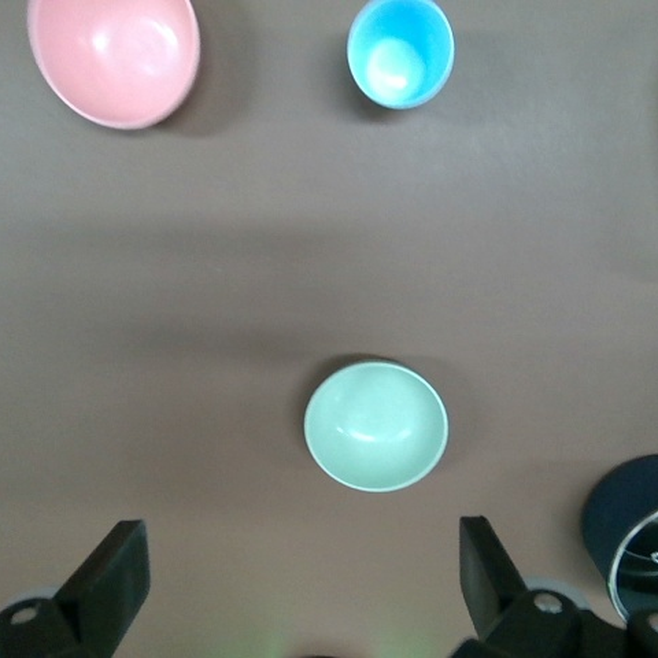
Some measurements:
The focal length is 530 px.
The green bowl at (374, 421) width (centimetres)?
13.5 cm
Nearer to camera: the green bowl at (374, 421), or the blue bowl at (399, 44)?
the blue bowl
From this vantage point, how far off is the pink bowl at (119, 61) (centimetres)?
45.8 cm
